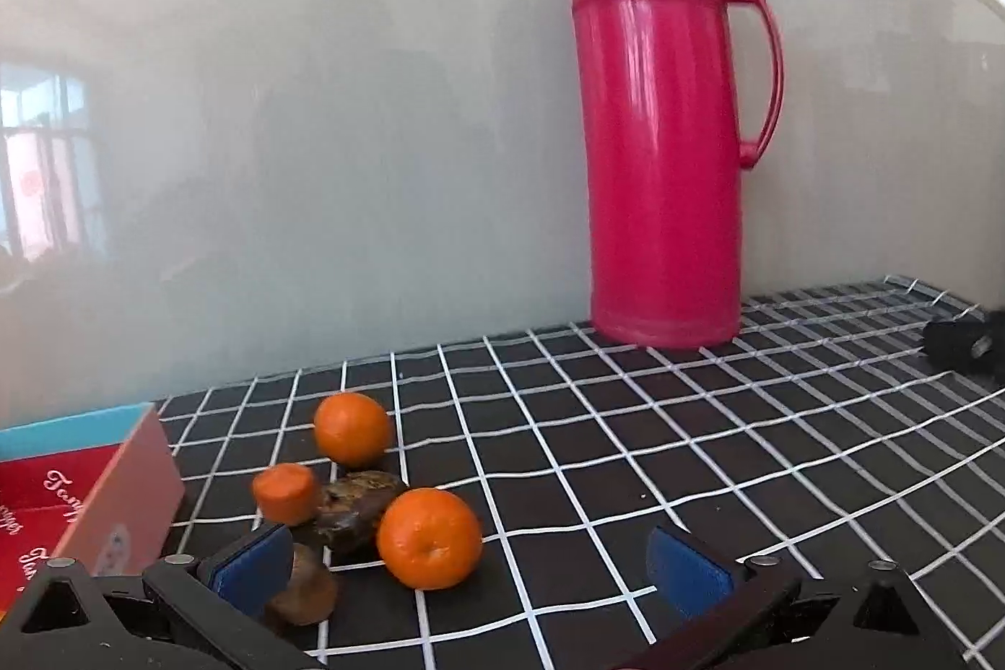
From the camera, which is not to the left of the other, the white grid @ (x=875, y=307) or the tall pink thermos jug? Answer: The white grid
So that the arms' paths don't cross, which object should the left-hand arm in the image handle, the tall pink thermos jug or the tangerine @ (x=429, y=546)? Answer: The tangerine
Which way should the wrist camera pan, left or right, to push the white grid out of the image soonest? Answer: Left
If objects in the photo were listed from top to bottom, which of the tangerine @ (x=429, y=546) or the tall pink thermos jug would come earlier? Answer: The tall pink thermos jug
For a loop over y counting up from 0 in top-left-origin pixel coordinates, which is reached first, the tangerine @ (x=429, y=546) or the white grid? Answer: The white grid
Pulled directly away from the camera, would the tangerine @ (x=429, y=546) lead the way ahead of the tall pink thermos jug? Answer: No
